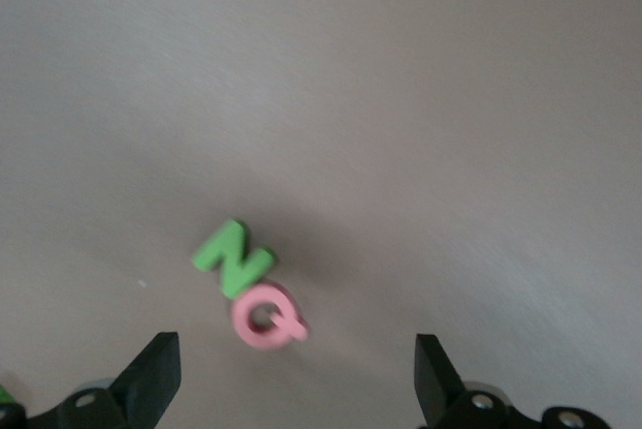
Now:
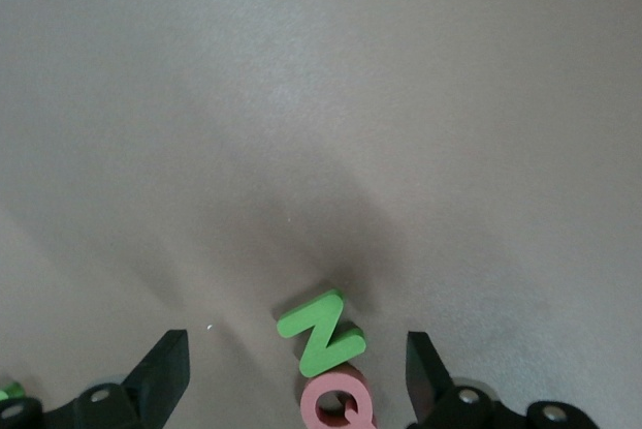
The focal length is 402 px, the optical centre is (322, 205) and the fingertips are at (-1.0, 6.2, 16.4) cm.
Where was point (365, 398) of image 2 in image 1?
[286, 302]
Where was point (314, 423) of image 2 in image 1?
[250, 337]
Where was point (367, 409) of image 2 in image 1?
[290, 311]
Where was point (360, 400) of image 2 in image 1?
[282, 305]
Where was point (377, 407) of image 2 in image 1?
[301, 310]
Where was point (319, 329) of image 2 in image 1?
[231, 256]
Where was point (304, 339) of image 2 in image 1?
[222, 269]
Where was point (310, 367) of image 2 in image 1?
[231, 289]
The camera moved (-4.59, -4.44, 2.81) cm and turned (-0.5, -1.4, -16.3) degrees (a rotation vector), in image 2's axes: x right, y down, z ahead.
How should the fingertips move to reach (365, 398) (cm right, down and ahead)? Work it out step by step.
In image 1: (286, 302)
Lens distortion: small
With the camera's turn undone = (286, 302) rotated by (0.5, 1.4, 16.3) degrees = (271, 286)
Parallax in y = 286 − 398 = -112 px
Pixels from centre = 286 − 205 = 81 px
Depth = (focal length × move down − pixels from centre × move ahead) / parallax = (402 × (-4.44) − 81 × 2.81) / (-112) = (-1784.88 − 227.61) / (-112) = -2012.49 / (-112) = 18.0 cm
Right of the camera = (x − centre x) × depth / focal length = (365 − 322) × 18.0 / 402 = 1.9 cm
Down from the camera = (y − centre y) × depth / focal length = (398 − 205) × 18.0 / 402 = 8.6 cm
From the fingertips = (right, down, depth) − fingertips = (1.9, 8.6, 18.0) − (-1.0, 6.2, 16.4) = (2.9, 2.4, 1.6) cm
Between the fingers? no
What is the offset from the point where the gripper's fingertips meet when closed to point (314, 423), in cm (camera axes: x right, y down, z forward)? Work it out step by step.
In image 1: (250, 337)
Lens distortion: small
With the camera's turn undone = (250, 337) rotated by (0.5, 1.4, 16.3) degrees = (227, 309)
Parallax in y = 309 − 423 = -114 px
Pixels from centre = 309 − 205 = 104 px
Depth = (focal length × move down − pixels from centre × move ahead) / parallax = (402 × (-4.44) − 104 × 2.81) / (-114) = (-1784.88 − 292.24) / (-114) = -2077.12 / (-114) = 18.2 cm
Right of the camera = (x − centre x) × depth / focal length = (314 − 322) × 18.2 / 402 = -0.4 cm
Down from the camera = (y − centre y) × depth / focal length = (423 − 205) × 18.2 / 402 = 9.9 cm
From the fingertips = (right, down, depth) − fingertips = (-0.4, 9.9, 18.2) − (-1.0, 6.2, 16.4) = (0.6, 3.7, 1.8) cm
Between the fingers? no
